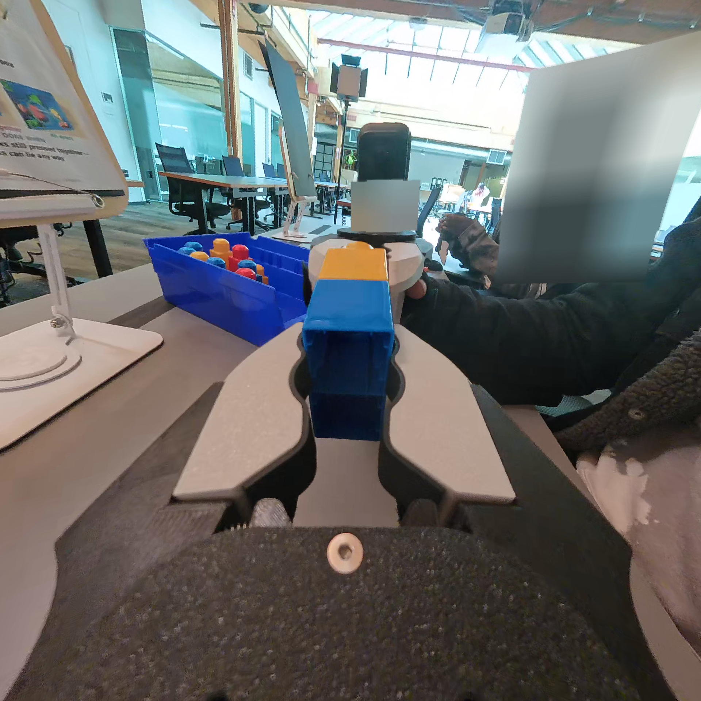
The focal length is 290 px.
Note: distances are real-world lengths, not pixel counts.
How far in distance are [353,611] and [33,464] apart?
31.4cm

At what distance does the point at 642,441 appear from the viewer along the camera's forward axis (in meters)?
0.302

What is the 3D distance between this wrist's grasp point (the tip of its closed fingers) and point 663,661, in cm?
27.4

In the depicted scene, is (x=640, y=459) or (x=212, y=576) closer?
(x=212, y=576)

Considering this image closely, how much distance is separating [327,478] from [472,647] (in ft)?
0.748

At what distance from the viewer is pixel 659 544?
0.777 feet

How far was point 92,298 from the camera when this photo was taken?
0.484 metres

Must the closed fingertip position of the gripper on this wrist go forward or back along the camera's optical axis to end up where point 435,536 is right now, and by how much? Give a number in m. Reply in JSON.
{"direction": "back", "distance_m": 0.092}

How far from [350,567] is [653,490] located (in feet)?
1.162

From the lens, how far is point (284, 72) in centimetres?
105.3

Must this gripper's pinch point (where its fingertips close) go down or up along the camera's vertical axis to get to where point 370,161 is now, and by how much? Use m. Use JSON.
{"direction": "up", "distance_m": 0.151}

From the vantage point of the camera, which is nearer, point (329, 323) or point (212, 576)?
point (212, 576)

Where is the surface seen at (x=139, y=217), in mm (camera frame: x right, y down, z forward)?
(-3250, -2042, 4525)

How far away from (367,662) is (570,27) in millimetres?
6091

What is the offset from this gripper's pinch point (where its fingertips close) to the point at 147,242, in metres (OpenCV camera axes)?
(-0.317, -0.160, 0.317)

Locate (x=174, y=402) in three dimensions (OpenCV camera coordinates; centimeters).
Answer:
(-18.4, 5.4, 30.8)

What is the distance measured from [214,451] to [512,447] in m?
0.072

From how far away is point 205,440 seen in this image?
0.073 meters

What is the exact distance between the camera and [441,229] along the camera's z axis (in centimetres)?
129.7

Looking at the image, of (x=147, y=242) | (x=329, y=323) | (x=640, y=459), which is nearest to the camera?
(x=329, y=323)

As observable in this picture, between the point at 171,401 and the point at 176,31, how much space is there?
7.303 m

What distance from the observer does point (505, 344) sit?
0.355 metres

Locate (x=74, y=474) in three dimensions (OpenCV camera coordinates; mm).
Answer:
(-213, 96, 227)

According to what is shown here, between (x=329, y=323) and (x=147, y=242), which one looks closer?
(x=329, y=323)

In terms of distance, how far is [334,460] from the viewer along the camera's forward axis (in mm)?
271

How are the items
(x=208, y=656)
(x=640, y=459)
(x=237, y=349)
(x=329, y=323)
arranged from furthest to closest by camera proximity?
(x=237, y=349), (x=640, y=459), (x=329, y=323), (x=208, y=656)

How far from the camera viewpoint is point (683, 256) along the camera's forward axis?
0.301 meters
